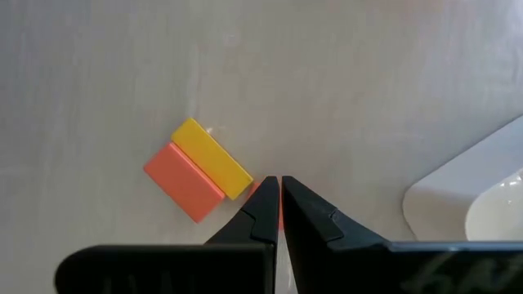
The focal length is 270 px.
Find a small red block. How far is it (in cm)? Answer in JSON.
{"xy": [176, 175], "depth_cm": 20.6}
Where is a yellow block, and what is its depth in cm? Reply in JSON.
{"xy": [191, 138], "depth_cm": 21.7}
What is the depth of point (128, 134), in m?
0.231
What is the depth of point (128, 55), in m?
0.233
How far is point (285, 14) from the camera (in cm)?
24.3
